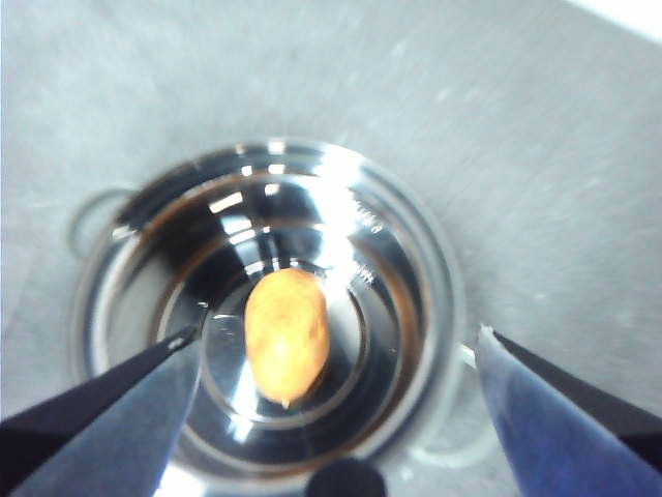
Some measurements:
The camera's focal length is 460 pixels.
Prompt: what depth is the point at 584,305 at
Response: 416 millimetres

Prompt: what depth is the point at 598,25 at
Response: 555 millimetres

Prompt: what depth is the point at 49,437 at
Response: 64 millimetres

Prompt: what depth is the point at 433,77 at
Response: 529 millimetres

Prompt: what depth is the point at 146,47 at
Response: 553 millimetres

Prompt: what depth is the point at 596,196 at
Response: 461 millimetres

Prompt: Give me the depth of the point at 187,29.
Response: 563 millimetres

